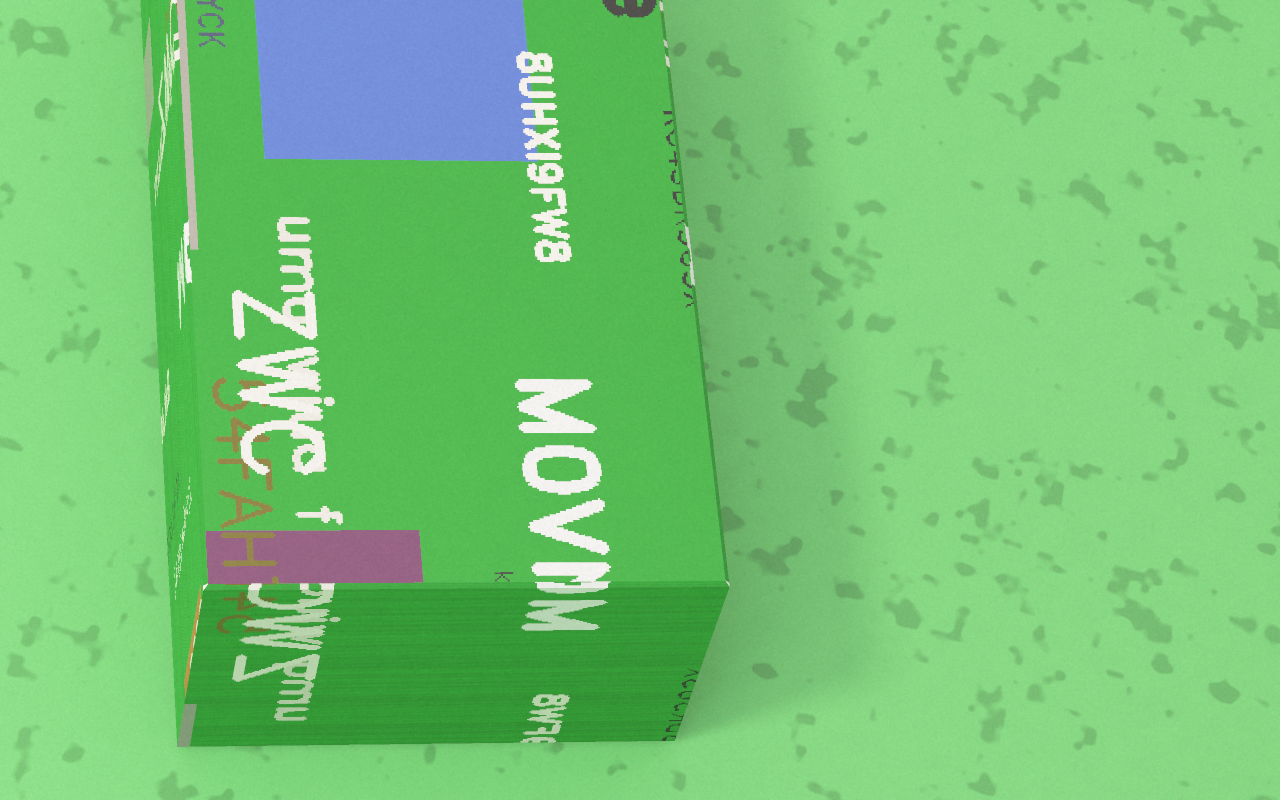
Estimate the camera's range to the spot at [420, 567]. Tell me briefly.
Answer:
The camera is separated from the spot at [420, 567] by 844 mm.
Estimate the camera's range to the spot at [815, 686]. Tell me briefly.
Answer:
The camera is separated from the spot at [815, 686] by 914 mm.
Estimate the camera's range to the spot at [175, 336]. Tell me briefly.
Answer:
The camera is separated from the spot at [175, 336] by 890 mm.
Estimate the camera's range to the spot at [586, 189]. Tell me briefly.
Answer:
The camera is separated from the spot at [586, 189] by 890 mm.
Estimate the camera's range to the spot at [943, 624]. Tell me briefly.
Answer:
The camera is separated from the spot at [943, 624] by 926 mm.
Estimate the camera's range to the spot at [708, 413]. Tell me briefly.
Answer:
The camera is separated from the spot at [708, 413] by 870 mm.
